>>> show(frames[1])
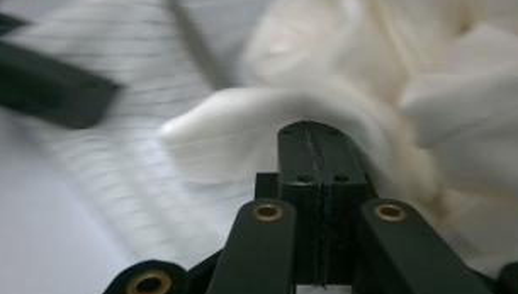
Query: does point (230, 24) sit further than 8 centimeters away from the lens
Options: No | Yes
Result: Yes
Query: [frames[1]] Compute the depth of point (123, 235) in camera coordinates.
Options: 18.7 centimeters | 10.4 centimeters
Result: 10.4 centimeters
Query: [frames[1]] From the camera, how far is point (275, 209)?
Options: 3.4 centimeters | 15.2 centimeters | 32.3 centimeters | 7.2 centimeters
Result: 7.2 centimeters
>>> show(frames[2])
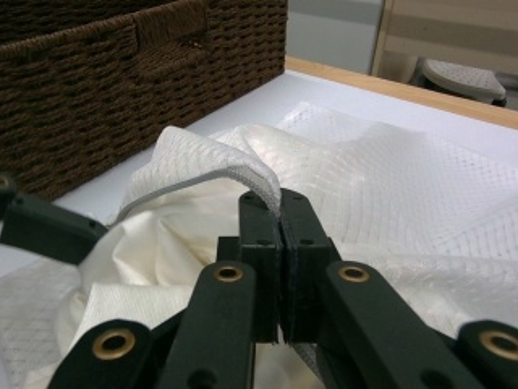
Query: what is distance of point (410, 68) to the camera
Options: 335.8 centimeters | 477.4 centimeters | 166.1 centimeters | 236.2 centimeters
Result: 166.1 centimeters
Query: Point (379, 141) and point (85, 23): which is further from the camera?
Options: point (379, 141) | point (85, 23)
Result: point (85, 23)
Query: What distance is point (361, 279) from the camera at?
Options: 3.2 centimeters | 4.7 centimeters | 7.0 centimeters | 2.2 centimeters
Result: 7.0 centimeters
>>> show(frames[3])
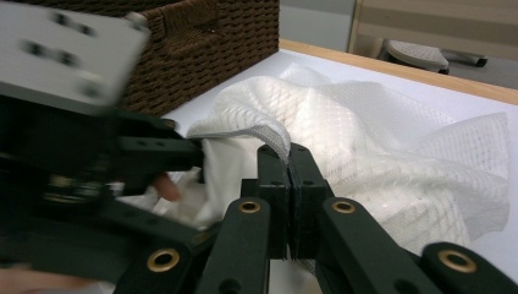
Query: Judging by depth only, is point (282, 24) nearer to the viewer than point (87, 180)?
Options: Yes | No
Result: No
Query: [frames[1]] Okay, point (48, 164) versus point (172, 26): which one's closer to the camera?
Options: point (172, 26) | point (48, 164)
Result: point (48, 164)
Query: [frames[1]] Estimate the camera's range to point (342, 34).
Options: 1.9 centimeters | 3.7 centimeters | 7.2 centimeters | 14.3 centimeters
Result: 14.3 centimeters
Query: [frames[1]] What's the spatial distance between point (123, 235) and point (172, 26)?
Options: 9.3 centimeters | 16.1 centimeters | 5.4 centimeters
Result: 9.3 centimeters
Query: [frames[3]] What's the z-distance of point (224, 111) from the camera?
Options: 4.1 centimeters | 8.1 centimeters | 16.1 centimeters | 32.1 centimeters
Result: 16.1 centimeters
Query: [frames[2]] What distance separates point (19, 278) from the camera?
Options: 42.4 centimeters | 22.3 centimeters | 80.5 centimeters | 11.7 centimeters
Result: 22.3 centimeters
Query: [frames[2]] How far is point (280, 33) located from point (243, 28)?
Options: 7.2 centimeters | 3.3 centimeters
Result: 7.2 centimeters
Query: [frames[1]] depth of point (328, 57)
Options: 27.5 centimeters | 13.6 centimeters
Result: 13.6 centimeters
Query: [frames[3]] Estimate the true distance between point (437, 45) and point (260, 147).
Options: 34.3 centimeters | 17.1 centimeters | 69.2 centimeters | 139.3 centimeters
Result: 139.3 centimeters
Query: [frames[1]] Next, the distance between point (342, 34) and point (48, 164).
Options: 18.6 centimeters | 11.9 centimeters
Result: 11.9 centimeters
